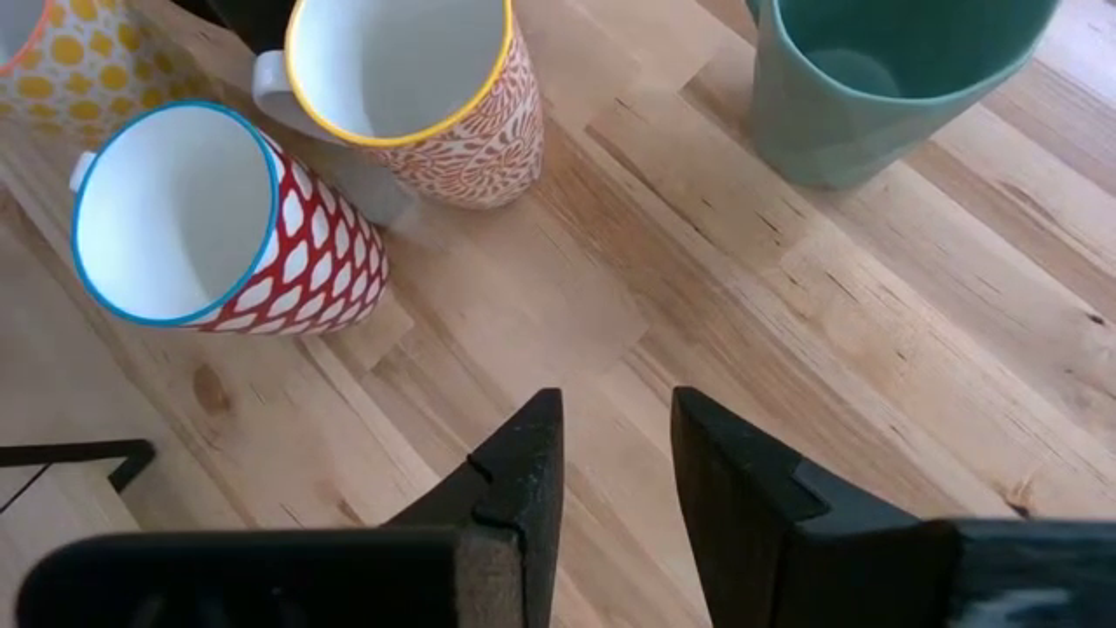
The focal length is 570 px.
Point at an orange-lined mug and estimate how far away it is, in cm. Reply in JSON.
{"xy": [405, 72], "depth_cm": 23.8}
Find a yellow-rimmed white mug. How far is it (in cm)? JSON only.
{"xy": [95, 68], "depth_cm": 25.0}
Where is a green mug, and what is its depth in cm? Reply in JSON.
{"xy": [874, 67], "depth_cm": 26.5}
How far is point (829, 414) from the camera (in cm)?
25.7
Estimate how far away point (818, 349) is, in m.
0.262
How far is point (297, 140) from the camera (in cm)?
32.3
